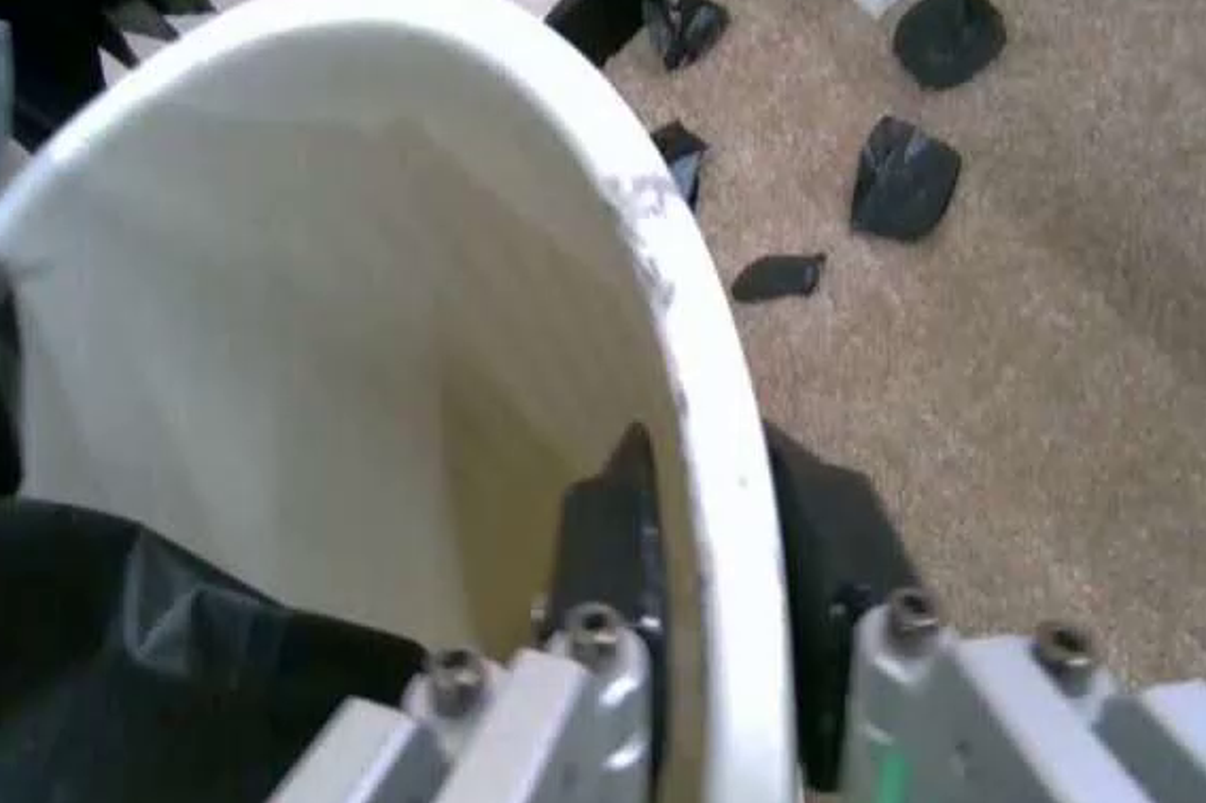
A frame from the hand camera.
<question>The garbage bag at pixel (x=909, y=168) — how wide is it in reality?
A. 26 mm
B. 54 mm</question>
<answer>B</answer>
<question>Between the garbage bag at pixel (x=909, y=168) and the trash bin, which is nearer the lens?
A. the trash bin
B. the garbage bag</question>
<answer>A</answer>
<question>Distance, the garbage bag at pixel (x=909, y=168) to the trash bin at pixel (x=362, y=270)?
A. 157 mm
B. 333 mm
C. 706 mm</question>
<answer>B</answer>
